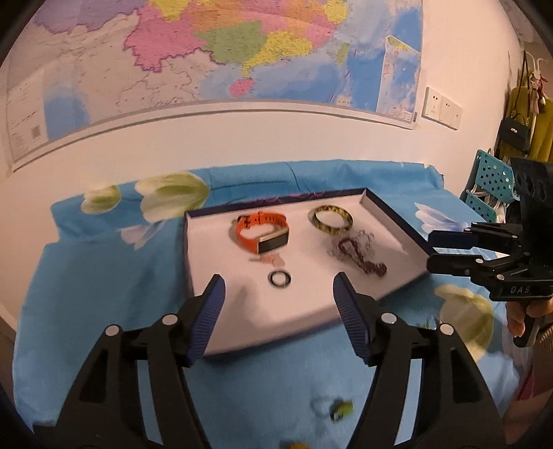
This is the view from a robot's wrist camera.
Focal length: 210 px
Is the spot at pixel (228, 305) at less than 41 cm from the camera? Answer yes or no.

yes

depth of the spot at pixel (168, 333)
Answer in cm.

6.3 cm

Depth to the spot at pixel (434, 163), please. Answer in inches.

21.0 in

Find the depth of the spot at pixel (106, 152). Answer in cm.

24.3 cm

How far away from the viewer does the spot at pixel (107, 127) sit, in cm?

22.2 cm

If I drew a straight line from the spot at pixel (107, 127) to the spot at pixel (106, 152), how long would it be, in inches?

1.7 in

